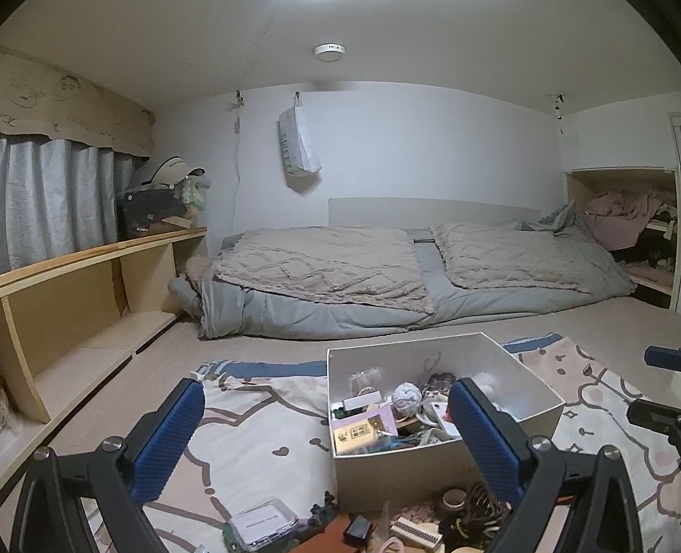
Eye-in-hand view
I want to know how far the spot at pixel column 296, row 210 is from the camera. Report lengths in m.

1.242 m

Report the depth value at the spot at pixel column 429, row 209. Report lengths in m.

1.268 m

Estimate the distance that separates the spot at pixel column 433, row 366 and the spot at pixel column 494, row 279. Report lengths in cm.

59.8 cm

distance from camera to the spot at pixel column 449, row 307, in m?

0.905 m

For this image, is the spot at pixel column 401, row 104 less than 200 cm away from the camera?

yep

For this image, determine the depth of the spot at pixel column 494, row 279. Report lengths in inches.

37.2 in

